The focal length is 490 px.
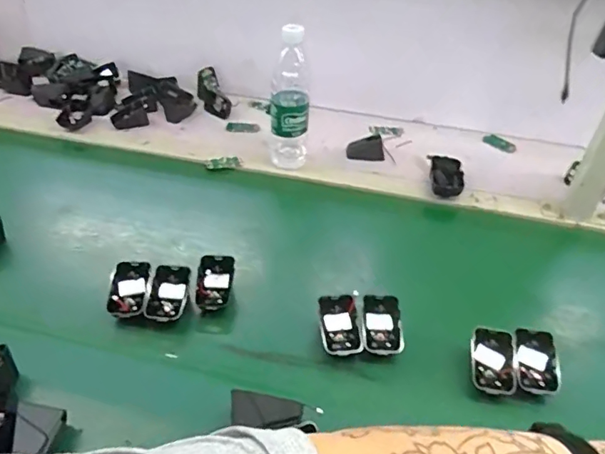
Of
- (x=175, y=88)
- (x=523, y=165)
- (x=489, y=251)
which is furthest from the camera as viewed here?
(x=175, y=88)

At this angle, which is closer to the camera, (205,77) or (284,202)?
(284,202)

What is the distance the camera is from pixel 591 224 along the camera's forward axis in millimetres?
771

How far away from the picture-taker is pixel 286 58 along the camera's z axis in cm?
76.3

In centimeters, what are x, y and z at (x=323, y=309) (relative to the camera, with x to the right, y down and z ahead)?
(2.4, 9.4, 56.0)

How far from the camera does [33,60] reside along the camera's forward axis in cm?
110.8

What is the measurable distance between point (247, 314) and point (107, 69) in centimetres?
64.8

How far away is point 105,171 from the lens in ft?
2.639

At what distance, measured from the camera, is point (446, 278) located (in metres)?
0.786

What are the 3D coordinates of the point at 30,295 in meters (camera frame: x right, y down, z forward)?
(-0.340, 0.086, 0.609)

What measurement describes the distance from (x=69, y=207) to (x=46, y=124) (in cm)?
25.3

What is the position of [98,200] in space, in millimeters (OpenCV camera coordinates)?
(-322, -41, 772)

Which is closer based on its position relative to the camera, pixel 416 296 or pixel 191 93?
pixel 416 296

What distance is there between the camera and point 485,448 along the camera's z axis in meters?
0.247

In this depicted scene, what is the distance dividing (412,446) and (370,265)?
1.886ft

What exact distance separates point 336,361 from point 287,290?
24.9cm

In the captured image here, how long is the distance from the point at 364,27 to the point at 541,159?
96.8 centimetres

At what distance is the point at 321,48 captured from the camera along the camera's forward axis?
1.725 m

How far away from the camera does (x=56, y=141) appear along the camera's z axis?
0.893 meters

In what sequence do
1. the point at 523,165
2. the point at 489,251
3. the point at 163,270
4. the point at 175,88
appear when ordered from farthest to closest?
the point at 175,88
the point at 523,165
the point at 489,251
the point at 163,270

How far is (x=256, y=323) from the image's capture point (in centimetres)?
76.1

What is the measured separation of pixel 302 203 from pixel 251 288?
16.2 cm
